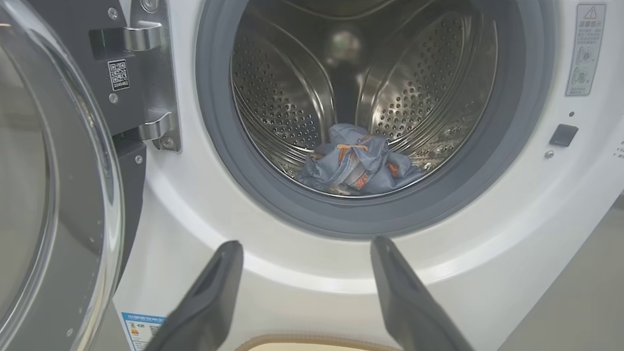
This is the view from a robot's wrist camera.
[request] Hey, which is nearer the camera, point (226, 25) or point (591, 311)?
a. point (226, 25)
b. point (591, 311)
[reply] a
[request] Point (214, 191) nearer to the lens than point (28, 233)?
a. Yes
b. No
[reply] b
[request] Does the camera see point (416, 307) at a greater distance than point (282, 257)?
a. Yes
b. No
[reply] b
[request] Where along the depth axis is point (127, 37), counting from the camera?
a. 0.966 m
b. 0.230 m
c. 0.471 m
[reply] b
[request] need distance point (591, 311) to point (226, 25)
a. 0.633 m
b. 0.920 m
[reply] b
